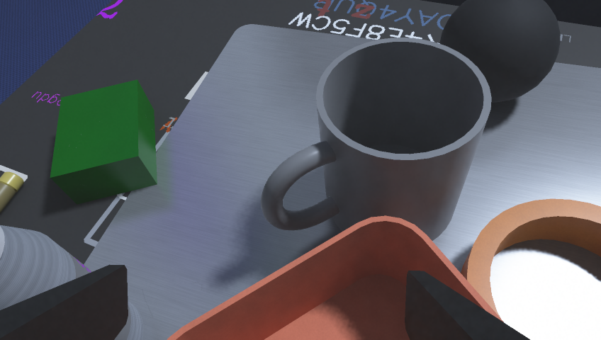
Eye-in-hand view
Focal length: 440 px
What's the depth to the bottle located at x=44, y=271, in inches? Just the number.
6.0

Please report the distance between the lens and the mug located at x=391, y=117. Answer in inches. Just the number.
9.7

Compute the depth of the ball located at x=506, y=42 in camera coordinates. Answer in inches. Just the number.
9.2

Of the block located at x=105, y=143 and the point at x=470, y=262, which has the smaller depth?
point at x=470, y=262

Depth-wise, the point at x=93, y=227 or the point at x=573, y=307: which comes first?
point at x=573, y=307

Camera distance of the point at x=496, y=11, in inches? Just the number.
9.3

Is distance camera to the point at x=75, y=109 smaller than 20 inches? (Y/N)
Y

